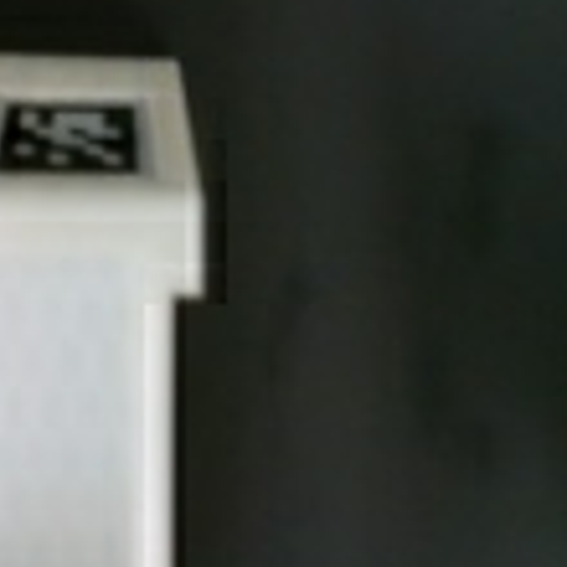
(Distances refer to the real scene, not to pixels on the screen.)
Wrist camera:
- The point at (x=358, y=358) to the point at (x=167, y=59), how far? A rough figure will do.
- 5 centimeters
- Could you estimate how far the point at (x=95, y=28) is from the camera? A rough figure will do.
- 14 centimeters
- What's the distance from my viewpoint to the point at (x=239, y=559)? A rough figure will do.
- 17 centimeters
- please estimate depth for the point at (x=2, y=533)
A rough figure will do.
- 15 centimeters
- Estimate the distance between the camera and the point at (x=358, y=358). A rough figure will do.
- 17 centimeters
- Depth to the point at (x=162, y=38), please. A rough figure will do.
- 14 centimeters
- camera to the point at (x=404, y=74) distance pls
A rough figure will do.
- 16 centimeters
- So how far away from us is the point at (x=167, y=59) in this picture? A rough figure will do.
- 15 centimeters
